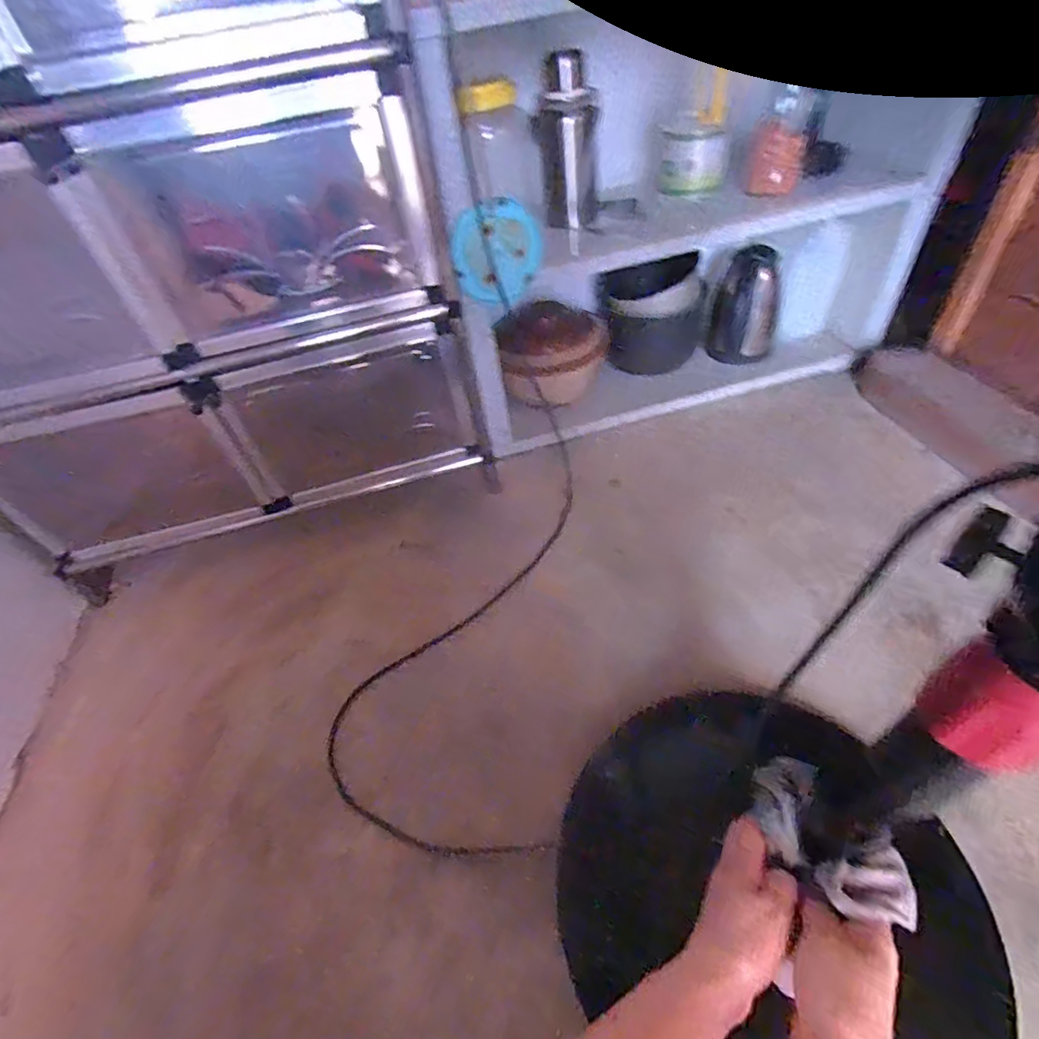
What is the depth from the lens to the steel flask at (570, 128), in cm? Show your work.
Edges: (568, 47), (564, 229)
Real span parallel to the image plane ≈ 30.7 cm
Span in pixels = √((568 - 564)² + (229 - 47)²) = 182 px
Focal length ≈ 520 px
Depth = focal length × real span / span in pixels = 520 × 30.7 / 182 = 87.7 cm
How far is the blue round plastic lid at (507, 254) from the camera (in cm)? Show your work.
Edges: (505, 196), (505, 306)
Real span parallel to the image plane ≈ 16.6 cm
Span in pixels = 306 - 196 = 110 px
Depth = focal length × real span / span in pixels = 520 × 16.6 / 110 = 78.5 cm
